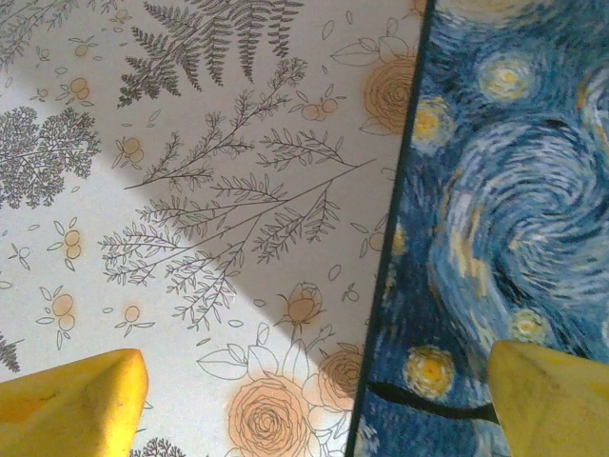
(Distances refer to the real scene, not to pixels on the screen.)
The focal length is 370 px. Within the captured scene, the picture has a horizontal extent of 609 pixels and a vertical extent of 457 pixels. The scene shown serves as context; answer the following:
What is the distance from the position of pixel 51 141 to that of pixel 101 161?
0.129ft

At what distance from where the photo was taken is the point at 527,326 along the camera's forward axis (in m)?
0.146

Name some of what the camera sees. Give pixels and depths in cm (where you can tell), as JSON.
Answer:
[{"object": "cloth", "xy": [191, 191], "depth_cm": 20.0}, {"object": "starry lid", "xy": [504, 208]}]

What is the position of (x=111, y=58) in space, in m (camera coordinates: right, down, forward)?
(-0.121, -0.106, 0.227)

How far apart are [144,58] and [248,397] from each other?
7.97 inches

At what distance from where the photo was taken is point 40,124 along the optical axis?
0.228 metres

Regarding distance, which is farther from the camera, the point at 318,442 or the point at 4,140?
the point at 4,140

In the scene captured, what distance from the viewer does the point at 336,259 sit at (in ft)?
0.590

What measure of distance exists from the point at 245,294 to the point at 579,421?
0.144 m

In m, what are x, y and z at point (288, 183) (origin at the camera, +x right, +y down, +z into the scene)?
(-0.010, -0.024, 0.192)

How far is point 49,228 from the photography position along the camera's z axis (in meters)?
0.212

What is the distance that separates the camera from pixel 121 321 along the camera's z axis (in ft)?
0.635

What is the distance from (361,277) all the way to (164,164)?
0.125 m

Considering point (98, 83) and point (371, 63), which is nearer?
point (371, 63)

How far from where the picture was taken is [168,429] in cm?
17.9

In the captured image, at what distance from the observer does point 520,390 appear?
0.080 metres

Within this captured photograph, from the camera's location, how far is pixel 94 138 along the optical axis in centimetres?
21.8

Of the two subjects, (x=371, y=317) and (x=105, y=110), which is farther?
(x=105, y=110)
